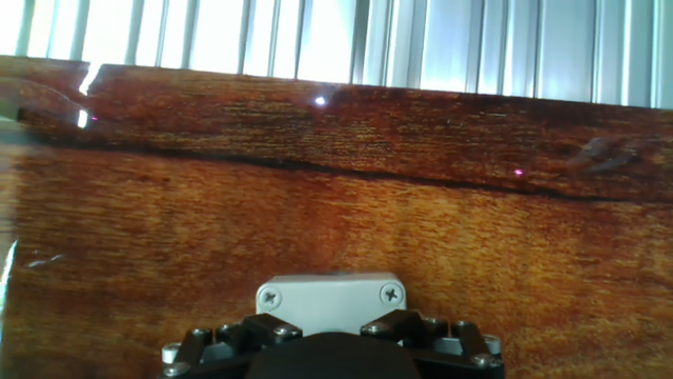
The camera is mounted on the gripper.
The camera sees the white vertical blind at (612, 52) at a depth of 12.7 in.
